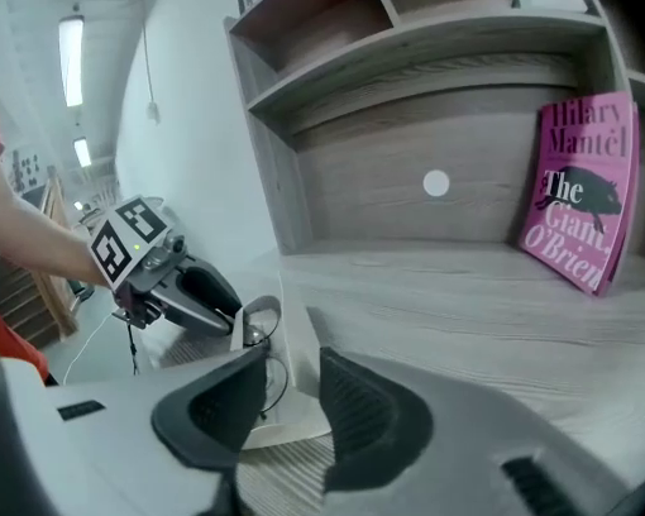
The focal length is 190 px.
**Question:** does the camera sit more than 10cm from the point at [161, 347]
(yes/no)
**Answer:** yes

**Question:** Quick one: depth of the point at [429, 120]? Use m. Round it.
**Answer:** approximately 0.29m

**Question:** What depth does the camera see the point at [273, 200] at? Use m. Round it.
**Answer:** approximately 0.40m

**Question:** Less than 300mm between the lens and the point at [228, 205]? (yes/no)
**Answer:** no

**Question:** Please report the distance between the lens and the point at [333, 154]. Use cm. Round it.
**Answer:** approximately 41cm

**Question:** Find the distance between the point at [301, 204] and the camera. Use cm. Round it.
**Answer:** approximately 49cm

